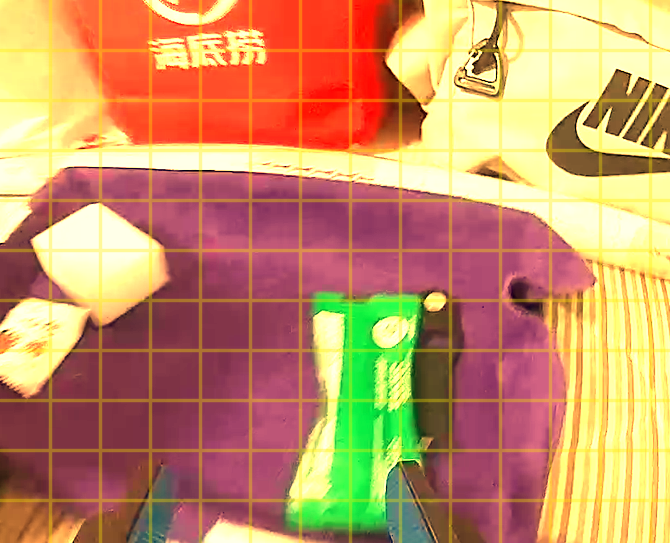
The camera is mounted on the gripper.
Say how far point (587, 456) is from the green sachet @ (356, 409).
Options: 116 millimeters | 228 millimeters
116 millimeters
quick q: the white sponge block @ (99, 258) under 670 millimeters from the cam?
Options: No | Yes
Yes
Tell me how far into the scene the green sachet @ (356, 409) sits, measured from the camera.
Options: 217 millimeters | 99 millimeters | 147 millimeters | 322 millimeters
217 millimeters
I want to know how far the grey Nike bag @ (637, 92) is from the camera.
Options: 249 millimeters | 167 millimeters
249 millimeters
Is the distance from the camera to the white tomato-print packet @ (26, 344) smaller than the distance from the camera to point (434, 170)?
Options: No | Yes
Yes
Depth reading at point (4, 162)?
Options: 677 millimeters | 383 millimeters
383 millimeters
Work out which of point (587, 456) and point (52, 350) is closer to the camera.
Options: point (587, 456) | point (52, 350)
point (587, 456)
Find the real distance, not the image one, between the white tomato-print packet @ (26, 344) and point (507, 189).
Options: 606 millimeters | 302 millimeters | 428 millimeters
302 millimeters
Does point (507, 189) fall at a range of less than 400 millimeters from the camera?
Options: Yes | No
Yes
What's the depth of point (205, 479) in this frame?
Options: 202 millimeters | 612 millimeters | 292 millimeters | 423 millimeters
202 millimeters
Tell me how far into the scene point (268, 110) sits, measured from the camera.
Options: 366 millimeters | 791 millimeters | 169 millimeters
366 millimeters
